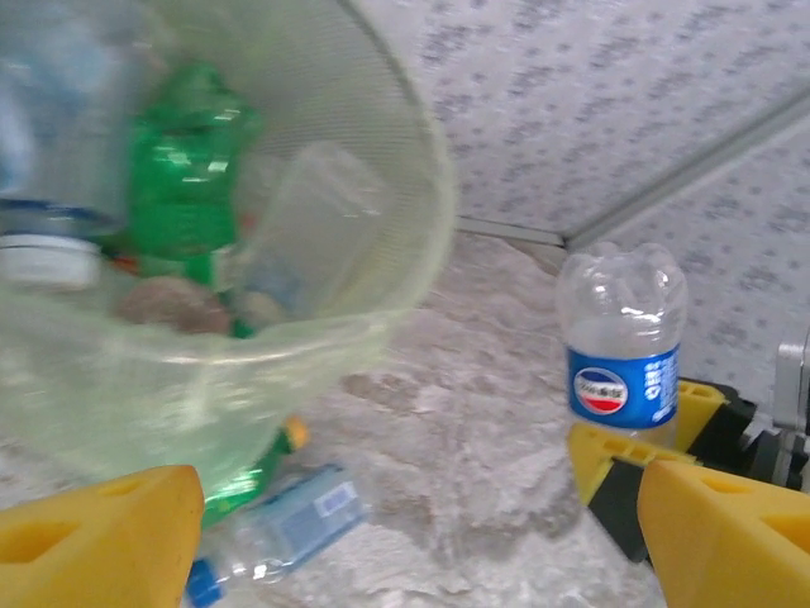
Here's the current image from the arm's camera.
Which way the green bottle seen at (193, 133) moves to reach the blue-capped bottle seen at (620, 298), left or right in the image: right.
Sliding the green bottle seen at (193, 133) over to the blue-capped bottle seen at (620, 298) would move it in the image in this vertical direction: down.
